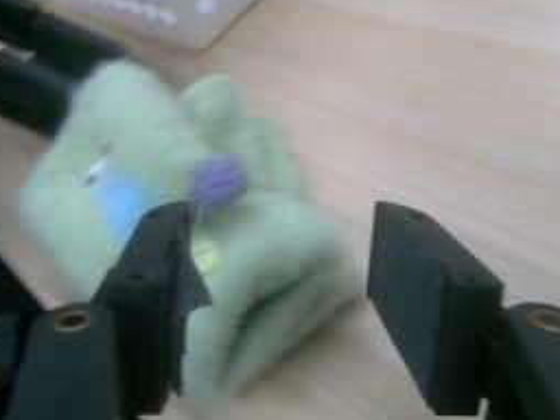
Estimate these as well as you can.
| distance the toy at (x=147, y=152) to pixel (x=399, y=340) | 91 mm. |
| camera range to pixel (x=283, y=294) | 139 mm. |
